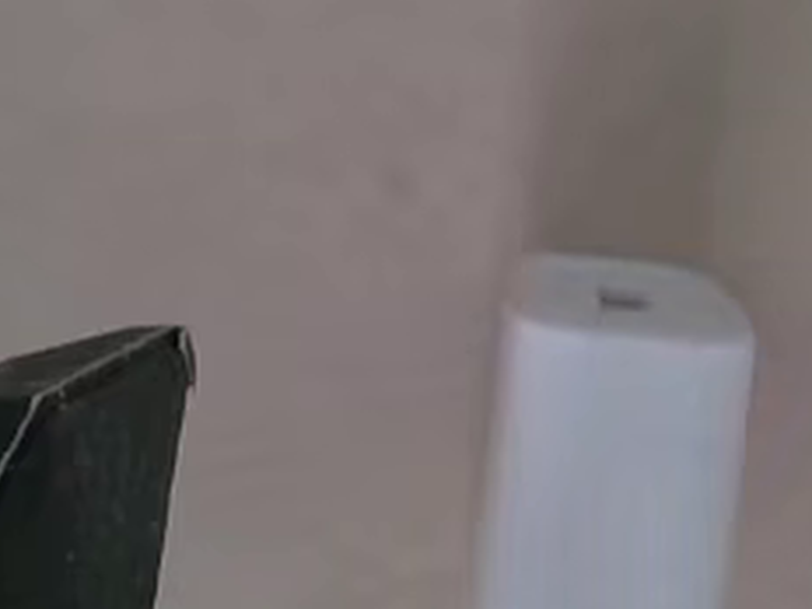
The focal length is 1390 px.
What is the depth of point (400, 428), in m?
0.159
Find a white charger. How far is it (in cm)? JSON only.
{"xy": [617, 530], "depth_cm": 12.4}
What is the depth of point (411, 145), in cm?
15.5
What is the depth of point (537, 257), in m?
0.154
